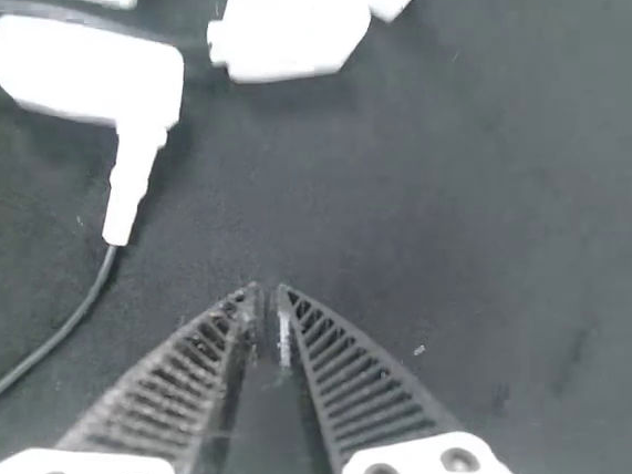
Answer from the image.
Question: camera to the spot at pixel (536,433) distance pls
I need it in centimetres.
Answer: 22.0 centimeters or so.

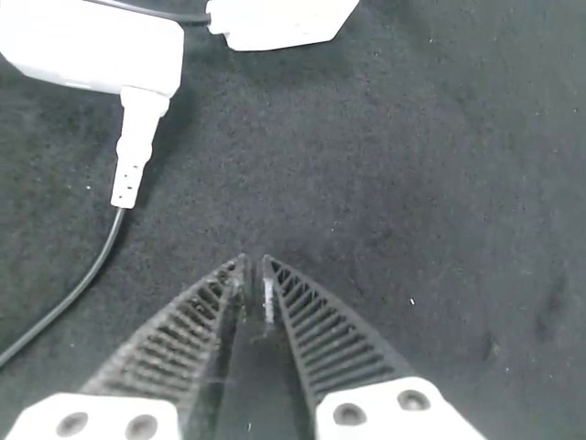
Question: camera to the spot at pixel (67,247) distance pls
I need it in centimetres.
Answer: 13.5 centimeters or so.

